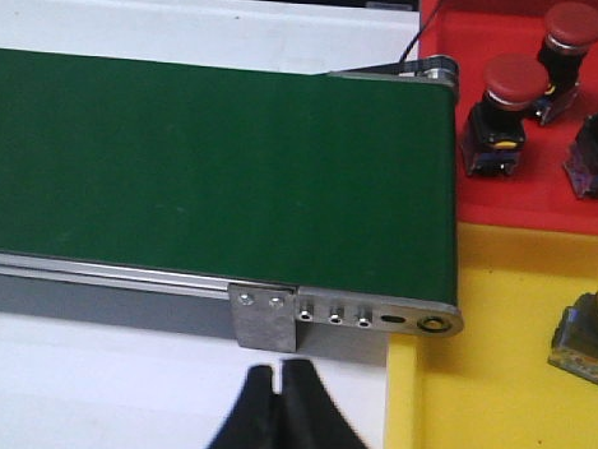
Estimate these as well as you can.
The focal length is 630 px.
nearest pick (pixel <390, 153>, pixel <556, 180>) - pixel <390, 153>
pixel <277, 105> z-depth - 14.8 in
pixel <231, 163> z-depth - 13.8 in
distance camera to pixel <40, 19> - 21.0 in
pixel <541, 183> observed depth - 17.0 in
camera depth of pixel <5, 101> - 14.8 in
